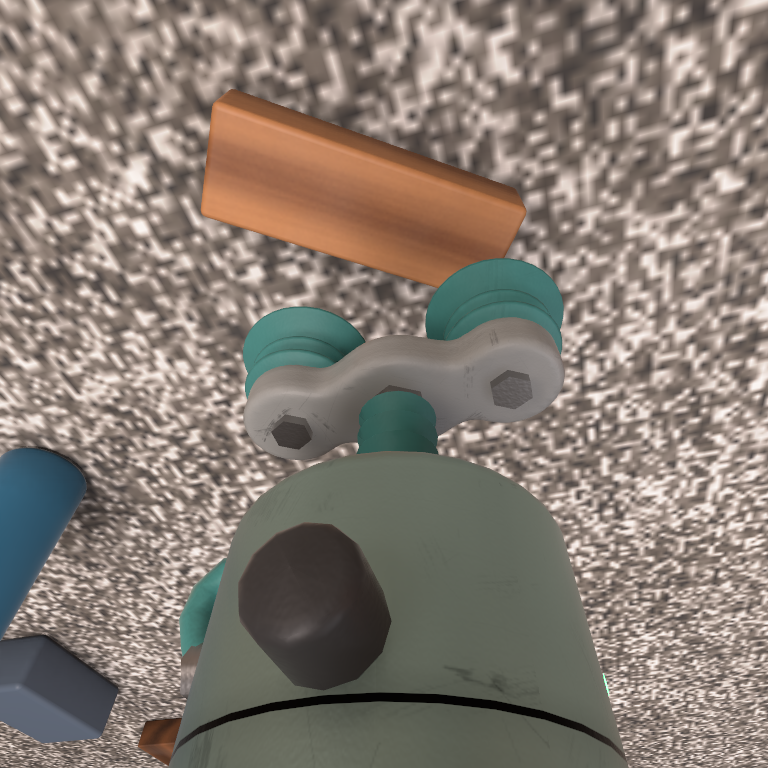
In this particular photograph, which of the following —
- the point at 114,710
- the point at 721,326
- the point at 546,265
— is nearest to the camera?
the point at 546,265

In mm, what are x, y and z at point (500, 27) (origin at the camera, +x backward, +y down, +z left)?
(-219, -146, -48)

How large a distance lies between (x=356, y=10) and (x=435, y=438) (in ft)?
0.65

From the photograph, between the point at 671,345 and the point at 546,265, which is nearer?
the point at 546,265

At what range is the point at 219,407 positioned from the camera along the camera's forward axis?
13.89 inches

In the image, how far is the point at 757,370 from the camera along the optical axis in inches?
12.83

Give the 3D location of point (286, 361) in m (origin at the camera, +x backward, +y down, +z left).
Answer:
(-0.120, -0.005, 0.022)

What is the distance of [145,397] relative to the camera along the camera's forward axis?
1.143 ft

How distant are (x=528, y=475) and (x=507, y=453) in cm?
2.9

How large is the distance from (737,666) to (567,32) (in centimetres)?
64.8

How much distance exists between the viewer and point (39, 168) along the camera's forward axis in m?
0.26

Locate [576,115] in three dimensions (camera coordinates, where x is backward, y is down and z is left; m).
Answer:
(-0.239, -0.120, -0.086)

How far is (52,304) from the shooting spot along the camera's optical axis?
1.002 ft

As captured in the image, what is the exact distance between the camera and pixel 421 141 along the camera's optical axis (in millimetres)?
247

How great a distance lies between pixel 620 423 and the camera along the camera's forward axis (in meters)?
0.35

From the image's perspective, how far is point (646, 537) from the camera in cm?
43.3

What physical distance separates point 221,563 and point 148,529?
395mm

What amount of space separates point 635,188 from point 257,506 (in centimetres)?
25.8

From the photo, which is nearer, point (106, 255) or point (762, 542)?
point (106, 255)

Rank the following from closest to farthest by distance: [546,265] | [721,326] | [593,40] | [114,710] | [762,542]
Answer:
[593,40] < [546,265] < [721,326] < [762,542] < [114,710]

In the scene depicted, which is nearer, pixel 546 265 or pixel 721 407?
pixel 546 265

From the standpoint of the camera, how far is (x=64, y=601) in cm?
51.4

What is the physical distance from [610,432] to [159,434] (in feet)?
1.01
